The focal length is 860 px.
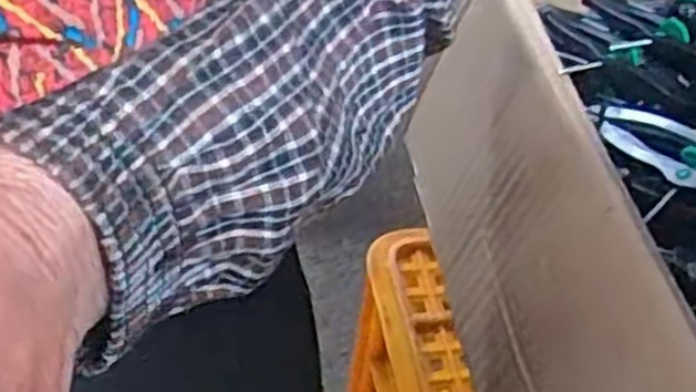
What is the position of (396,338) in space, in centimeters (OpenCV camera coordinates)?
(3.2, 9.2, 56.0)

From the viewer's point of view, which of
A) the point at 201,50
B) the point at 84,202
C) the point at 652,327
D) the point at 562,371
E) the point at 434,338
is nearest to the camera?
the point at 84,202

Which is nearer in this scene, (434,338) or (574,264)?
(574,264)

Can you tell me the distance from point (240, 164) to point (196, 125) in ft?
0.050

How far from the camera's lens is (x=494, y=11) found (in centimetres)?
42.8

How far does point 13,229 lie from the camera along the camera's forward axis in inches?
6.93

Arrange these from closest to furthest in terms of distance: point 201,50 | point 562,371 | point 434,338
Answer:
point 201,50 → point 562,371 → point 434,338

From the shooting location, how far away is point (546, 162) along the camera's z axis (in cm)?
35.9

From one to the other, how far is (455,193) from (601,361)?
14.5cm

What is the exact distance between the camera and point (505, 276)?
37.4 centimetres

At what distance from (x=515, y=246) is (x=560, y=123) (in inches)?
2.26

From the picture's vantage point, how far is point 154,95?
20.7cm

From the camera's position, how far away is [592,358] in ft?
1.016

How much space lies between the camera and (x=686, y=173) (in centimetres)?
32.4

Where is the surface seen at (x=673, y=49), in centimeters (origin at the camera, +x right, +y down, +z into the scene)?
(14.7, -6.6, 37.5)

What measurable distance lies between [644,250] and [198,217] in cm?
16.0

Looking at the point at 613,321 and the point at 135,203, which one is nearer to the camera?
the point at 135,203

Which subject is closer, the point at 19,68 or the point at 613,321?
the point at 19,68

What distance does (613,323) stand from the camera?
301mm

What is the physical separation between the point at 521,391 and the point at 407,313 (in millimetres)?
229

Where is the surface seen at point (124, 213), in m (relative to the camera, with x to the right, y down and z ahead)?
(-0.050, 0.004, 0.199)

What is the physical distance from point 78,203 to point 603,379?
0.197 metres

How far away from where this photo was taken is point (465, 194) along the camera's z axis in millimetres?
423
